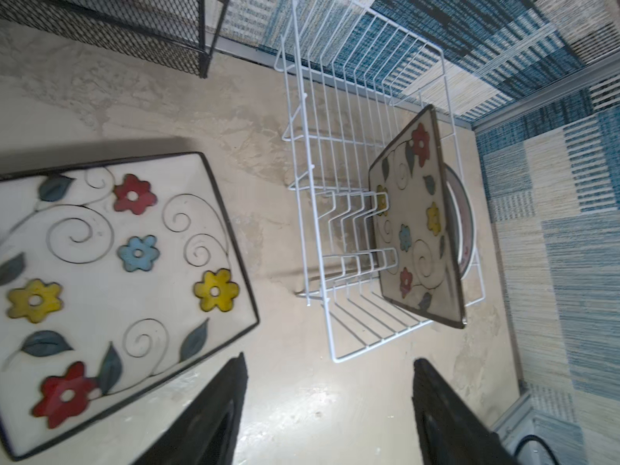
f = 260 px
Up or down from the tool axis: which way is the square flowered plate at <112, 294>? down
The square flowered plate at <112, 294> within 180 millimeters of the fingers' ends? nope
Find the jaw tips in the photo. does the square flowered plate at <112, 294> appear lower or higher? higher
